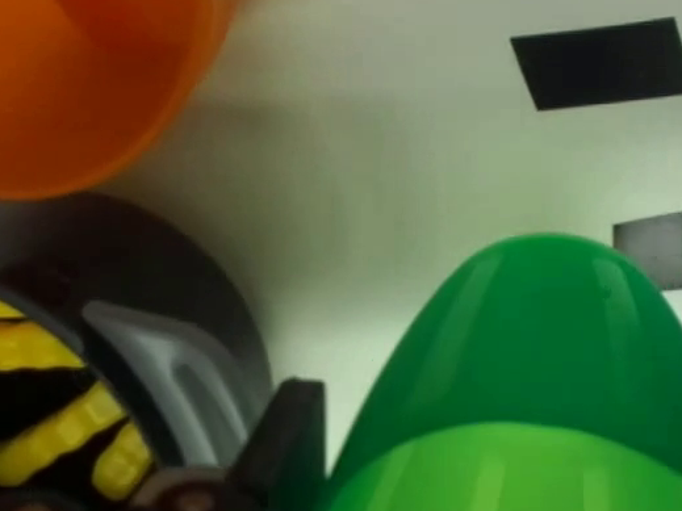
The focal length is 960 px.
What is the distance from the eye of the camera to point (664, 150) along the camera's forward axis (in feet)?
0.769

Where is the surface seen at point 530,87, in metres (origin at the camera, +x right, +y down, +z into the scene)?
(0.046, -0.040, 0.234)

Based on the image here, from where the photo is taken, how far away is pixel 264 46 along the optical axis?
240mm

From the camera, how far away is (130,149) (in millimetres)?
171

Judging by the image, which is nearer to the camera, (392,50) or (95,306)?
(95,306)

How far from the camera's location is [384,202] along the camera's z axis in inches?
9.80

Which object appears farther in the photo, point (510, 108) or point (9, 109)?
point (510, 108)

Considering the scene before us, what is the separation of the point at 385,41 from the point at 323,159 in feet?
0.110

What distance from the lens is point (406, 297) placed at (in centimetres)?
25.7

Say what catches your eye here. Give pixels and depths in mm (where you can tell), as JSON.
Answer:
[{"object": "pot", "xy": [121, 256], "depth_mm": 216}, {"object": "cup", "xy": [549, 340]}]

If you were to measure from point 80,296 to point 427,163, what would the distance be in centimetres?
9.7

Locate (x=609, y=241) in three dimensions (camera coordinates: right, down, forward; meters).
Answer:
(0.068, -0.004, 0.244)

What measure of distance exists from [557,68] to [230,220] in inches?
3.61

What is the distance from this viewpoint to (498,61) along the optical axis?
0.233m

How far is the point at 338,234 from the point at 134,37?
71 millimetres

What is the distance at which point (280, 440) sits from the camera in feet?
0.440

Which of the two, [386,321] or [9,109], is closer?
[9,109]

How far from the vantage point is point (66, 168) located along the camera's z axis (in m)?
0.182
